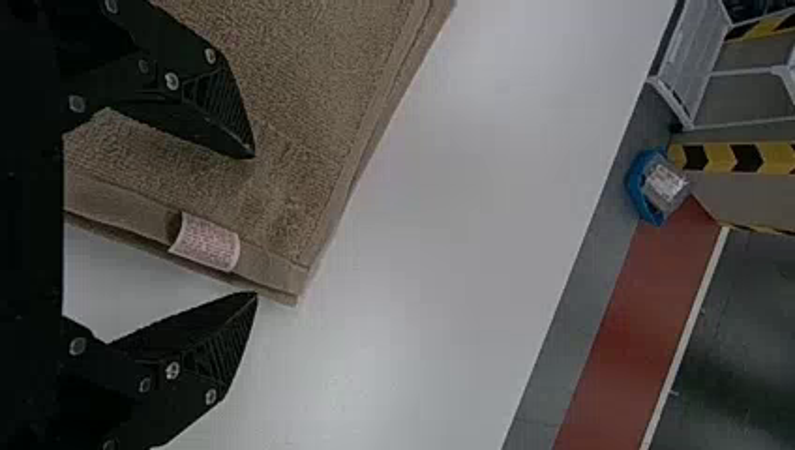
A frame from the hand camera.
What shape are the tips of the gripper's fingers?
Tapered and pointed

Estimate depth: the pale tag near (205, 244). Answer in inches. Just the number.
6.9

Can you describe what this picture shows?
An open black gripper is positioned at the corner of a brown, towel-like cloth on a white surface, with a floor marked by a red stripe off to the right.

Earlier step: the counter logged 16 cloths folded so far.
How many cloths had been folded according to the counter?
16 cloths

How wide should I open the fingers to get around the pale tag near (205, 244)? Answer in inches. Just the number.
0.7

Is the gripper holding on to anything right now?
No, its jaws are open and nothing is gripped between them.

